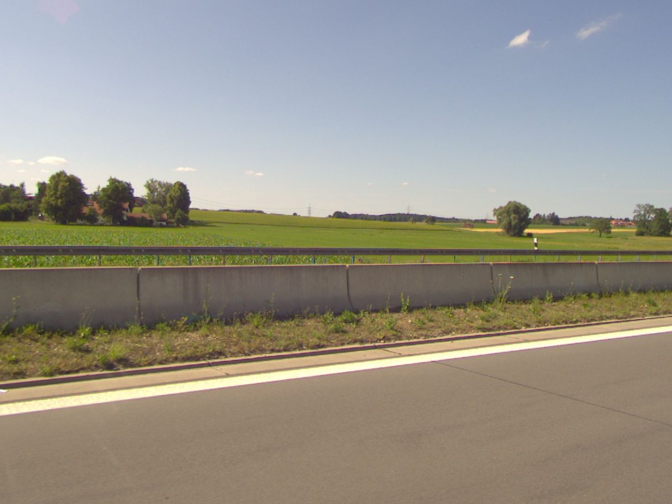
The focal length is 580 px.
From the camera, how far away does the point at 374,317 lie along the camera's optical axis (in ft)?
29.5

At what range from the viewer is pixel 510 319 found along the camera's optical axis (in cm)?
1004

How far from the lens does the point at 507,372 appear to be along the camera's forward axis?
258 inches

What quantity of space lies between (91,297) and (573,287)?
33.3 ft

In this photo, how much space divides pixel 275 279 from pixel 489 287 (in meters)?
4.80

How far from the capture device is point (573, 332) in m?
9.37

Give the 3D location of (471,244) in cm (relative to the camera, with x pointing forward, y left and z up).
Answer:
(2856, -639, 39)

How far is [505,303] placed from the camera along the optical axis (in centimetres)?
1107

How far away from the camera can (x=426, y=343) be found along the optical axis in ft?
26.5

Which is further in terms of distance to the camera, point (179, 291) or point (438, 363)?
point (179, 291)

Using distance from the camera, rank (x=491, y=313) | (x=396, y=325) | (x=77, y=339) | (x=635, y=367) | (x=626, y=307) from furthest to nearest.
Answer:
(x=626, y=307) → (x=491, y=313) → (x=396, y=325) → (x=635, y=367) → (x=77, y=339)

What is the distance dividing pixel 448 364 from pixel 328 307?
8.82 ft

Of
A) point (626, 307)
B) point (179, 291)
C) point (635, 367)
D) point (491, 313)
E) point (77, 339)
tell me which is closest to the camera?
point (77, 339)

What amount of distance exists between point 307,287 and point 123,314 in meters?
2.98

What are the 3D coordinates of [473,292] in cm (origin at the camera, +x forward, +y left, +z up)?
(1133, -256, -73)

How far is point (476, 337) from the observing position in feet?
28.8

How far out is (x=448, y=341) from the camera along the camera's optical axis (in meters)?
8.34

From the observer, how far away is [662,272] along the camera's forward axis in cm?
1563

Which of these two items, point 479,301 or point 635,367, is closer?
point 635,367

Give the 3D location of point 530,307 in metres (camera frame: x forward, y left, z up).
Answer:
(10.94, -3.46, -0.96)

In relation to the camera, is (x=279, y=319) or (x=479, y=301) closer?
(x=279, y=319)

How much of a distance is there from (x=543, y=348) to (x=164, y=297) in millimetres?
5107

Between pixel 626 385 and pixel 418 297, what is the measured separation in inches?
178
